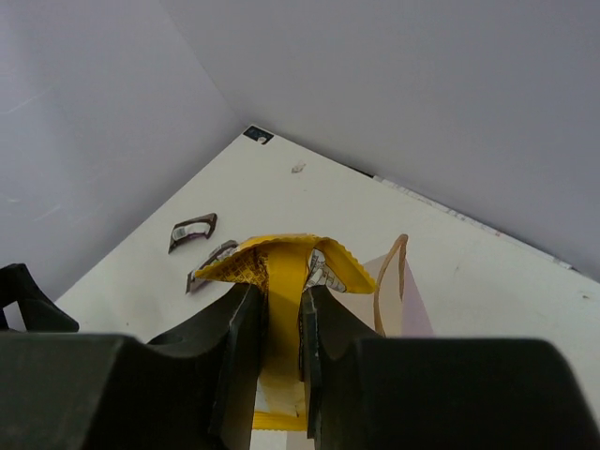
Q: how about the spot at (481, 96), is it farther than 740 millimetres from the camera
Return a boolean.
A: False
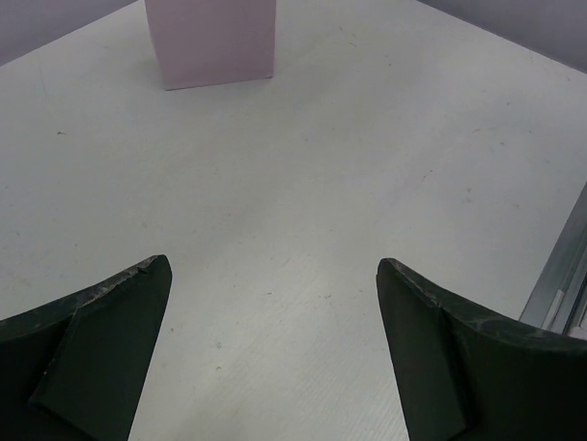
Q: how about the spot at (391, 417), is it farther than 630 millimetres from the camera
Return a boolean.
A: False
